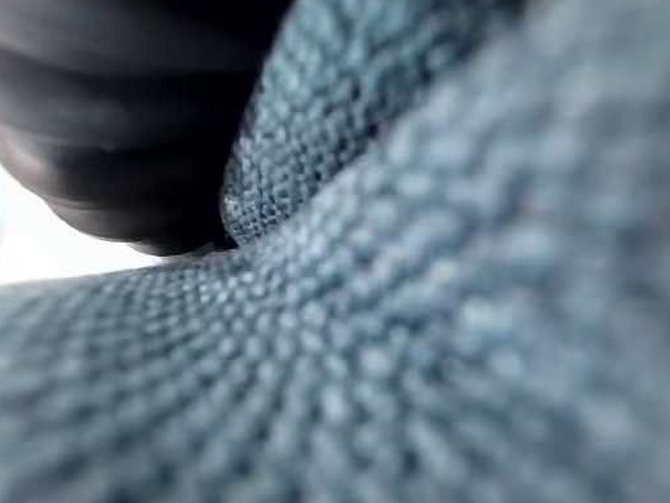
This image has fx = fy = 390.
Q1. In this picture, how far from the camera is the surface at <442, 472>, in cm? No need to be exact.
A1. 3 centimetres

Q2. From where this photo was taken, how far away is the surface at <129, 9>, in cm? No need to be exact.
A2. 4 centimetres

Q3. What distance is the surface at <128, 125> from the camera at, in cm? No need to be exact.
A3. 5 centimetres

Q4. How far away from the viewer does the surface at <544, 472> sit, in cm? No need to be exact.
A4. 3 centimetres

